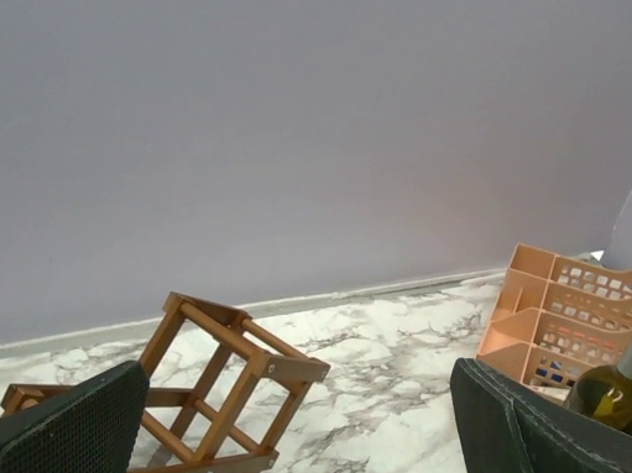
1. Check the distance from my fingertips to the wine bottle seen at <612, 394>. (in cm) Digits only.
43.3
